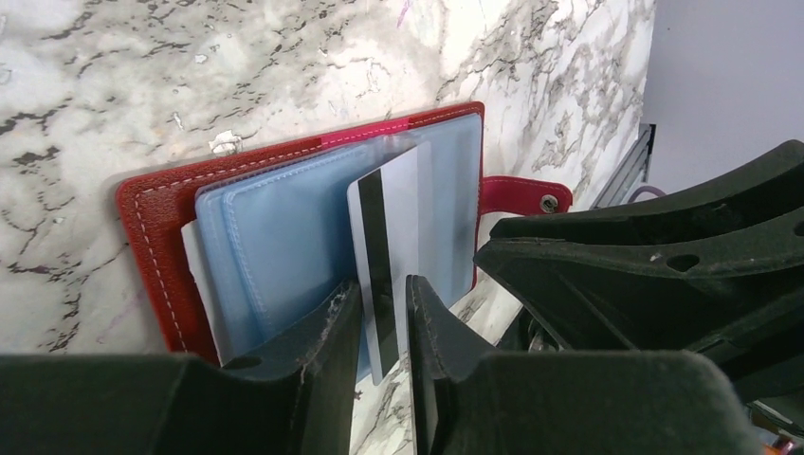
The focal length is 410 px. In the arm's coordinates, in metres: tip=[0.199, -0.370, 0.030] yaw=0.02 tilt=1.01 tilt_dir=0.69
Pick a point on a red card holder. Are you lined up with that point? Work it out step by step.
Red card holder: at (155, 194)
Spot straight below the gripper: (379, 282)
Offset right in the image ≈ -0.066 m
Offset up in the image ≈ 0.043 m
Image right, in the arm's axes = (cos(yaw), sin(yaw)) = (cos(0.02), sin(0.02)) = (1.000, 0.020)
Image up, in the arm's axes = (-sin(yaw), cos(yaw)) = (-0.020, 1.000)
Move = offset right × image right + offset up × image up = -0.066 × (1.000, 0.020) + 0.043 × (-0.020, 1.000) = (-0.067, 0.042) m
New position = tip + move = (0.199, -0.370) + (-0.067, 0.042) = (0.132, -0.328) m
Distance to move = √((-0.067)² + 0.042²) = 0.079 m
Lined up (within 0.02 m)? 0.079 ≥ 0.02, so no
